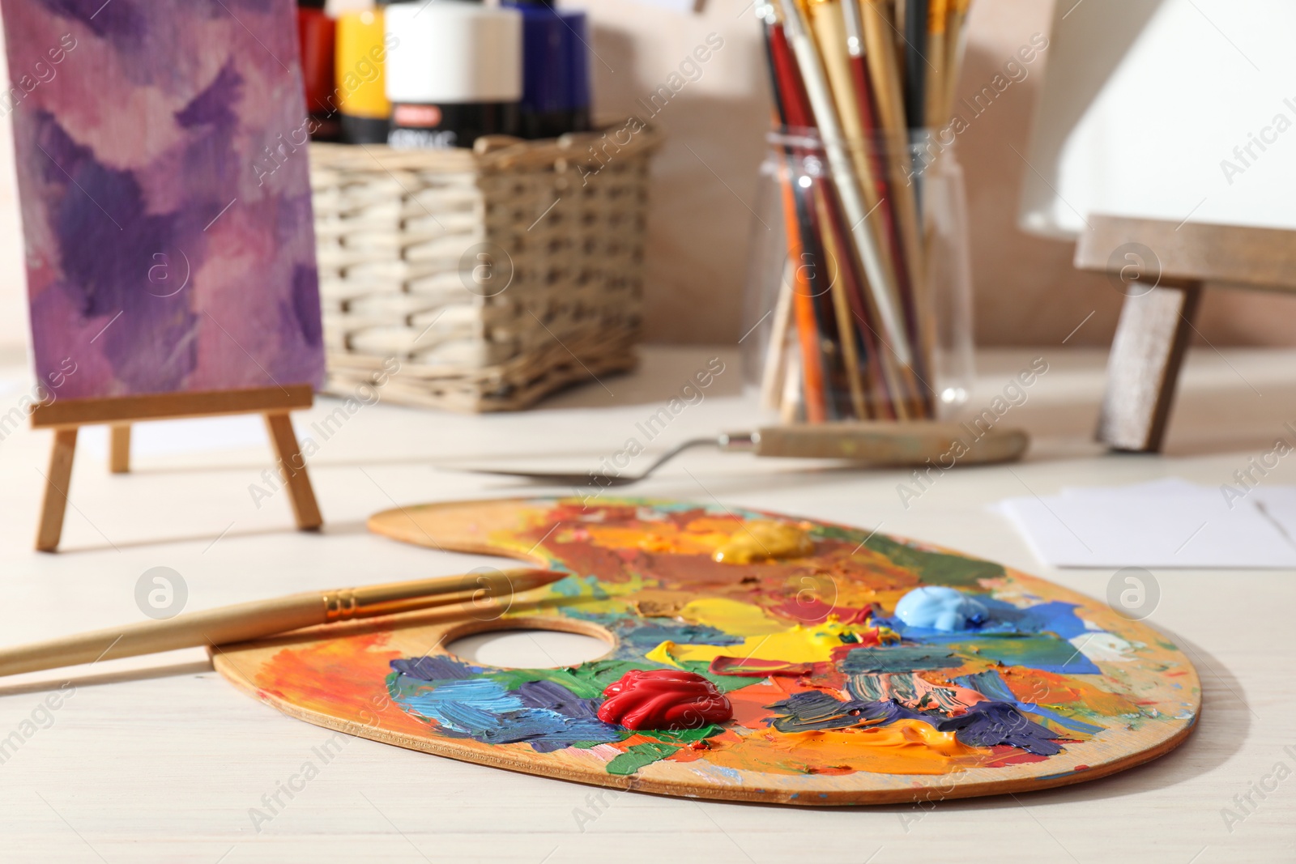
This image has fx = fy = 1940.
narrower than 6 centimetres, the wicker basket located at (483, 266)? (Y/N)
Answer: N
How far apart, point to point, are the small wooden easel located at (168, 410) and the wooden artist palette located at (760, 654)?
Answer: 25.1 centimetres
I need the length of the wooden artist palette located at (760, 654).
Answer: 31.2 centimetres
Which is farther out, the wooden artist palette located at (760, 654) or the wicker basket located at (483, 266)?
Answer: The wicker basket
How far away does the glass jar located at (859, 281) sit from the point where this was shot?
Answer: 85.8 centimetres
